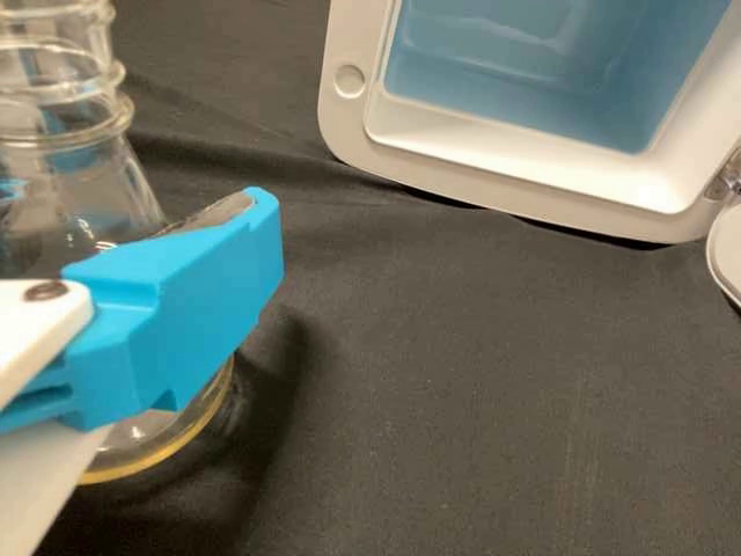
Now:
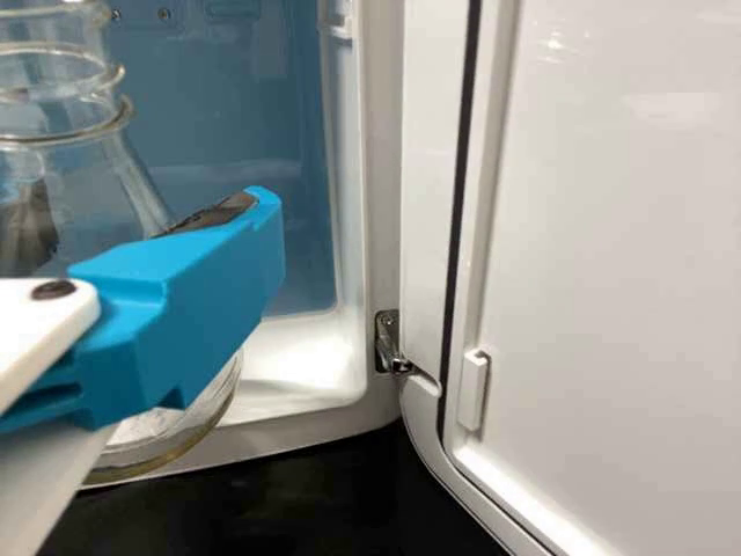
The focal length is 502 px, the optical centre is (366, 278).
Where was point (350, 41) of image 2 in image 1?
out of view
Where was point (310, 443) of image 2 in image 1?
[617, 233]
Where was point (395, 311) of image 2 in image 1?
out of view
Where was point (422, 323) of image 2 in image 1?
out of view
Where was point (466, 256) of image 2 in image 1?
out of view
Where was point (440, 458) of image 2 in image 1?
out of view
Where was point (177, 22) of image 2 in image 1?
out of view
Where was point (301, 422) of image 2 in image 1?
[624, 213]
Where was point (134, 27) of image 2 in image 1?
out of view
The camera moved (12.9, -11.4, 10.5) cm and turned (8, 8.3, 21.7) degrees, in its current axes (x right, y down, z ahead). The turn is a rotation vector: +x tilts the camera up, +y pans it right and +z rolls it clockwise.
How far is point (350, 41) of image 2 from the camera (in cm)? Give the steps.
In image 1: out of view, so can't triangulate
Estimated depth ≈ 17.9 cm
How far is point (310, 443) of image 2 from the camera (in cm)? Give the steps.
In image 1: (617, 233)
Lens distortion: small
Corrected for the turn = (617, 233) rotated by (-8, -8.3, -21.7) degrees = (512, 232)
Parallax in y = 232 - 443 = -211 px
Pixels from centre = 232 - 278 = -46 px
Depth = (focal length * move down - pixels from centre * move ahead) / parallax = (502 * (-11.4) - (-46) * 10.5) / (-211) = (-5722.8 - (-483)) / (-211) = -5239.8 / (-211) = 24.8 cm
